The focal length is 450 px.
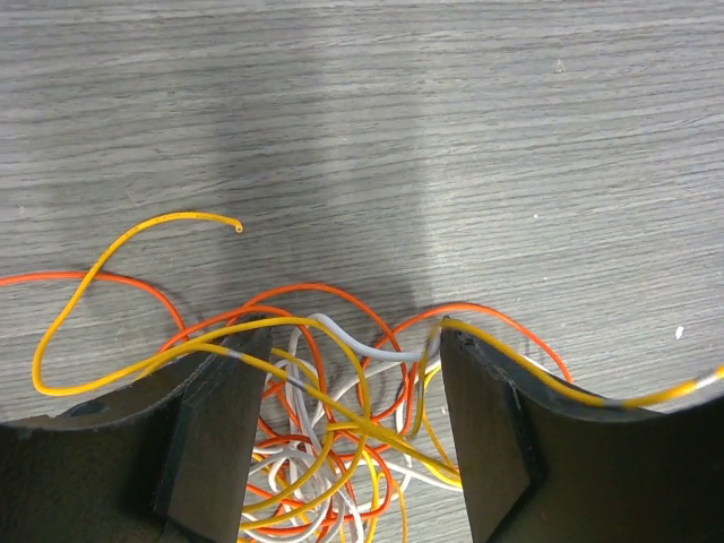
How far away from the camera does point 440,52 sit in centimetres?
14.3

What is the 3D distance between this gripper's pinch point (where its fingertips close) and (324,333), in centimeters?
1.6

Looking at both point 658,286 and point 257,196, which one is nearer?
point 257,196

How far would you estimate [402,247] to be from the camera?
158 mm

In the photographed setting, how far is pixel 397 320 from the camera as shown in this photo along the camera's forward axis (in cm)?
16.6

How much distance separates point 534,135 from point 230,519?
0.152m

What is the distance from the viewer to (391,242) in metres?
0.157

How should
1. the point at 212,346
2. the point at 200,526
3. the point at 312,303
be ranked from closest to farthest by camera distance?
the point at 200,526 < the point at 212,346 < the point at 312,303

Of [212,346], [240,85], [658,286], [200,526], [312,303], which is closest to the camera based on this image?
[200,526]

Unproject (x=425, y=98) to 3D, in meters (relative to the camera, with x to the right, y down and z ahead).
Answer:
(0.021, -0.058, 0.146)

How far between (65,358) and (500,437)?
13.7 centimetres

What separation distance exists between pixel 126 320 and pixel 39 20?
3.47 inches

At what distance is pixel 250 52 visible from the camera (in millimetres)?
131

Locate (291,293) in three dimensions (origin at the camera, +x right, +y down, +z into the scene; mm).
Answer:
(-25, 7, 154)

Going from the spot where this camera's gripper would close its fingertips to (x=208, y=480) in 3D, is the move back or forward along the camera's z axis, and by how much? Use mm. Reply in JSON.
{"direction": "back", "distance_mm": 57}

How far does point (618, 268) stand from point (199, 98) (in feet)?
0.553

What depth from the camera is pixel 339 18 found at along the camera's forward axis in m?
0.134

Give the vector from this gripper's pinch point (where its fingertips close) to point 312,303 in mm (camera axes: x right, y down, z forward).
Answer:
(-14, -8, 8)

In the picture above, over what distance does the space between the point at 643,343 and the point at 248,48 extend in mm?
196

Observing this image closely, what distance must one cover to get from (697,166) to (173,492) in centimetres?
21.0

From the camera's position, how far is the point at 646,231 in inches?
7.03

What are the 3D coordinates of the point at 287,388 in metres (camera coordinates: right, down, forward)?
(-0.027, 0.042, 0.162)

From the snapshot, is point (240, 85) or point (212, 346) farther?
point (240, 85)

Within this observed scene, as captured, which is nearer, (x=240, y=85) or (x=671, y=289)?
(x=240, y=85)

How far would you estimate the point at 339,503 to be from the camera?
17.1 cm

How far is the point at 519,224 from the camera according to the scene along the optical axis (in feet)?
0.543

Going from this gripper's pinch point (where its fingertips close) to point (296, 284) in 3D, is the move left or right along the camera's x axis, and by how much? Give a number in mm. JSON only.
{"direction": "left", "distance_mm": 19}
